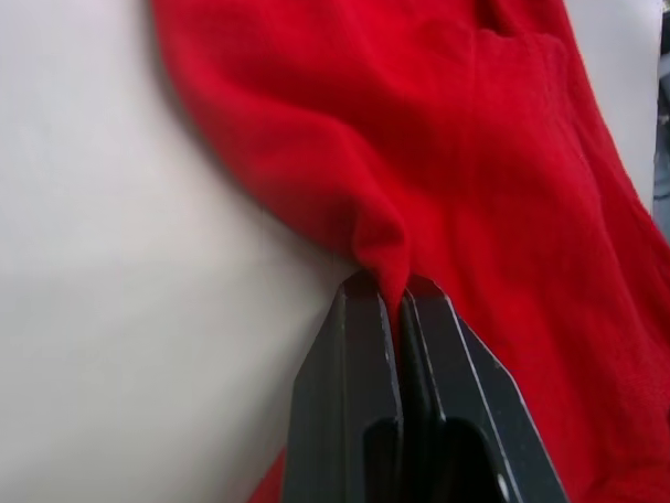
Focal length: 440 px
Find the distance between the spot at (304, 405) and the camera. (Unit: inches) 2.4 in
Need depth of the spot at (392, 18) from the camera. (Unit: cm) 11.5 cm
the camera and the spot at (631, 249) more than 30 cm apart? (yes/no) no
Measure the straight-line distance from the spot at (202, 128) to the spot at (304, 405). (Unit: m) 0.057 m
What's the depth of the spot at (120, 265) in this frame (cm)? 7.9 cm
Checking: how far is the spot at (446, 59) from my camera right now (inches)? 4.6 in
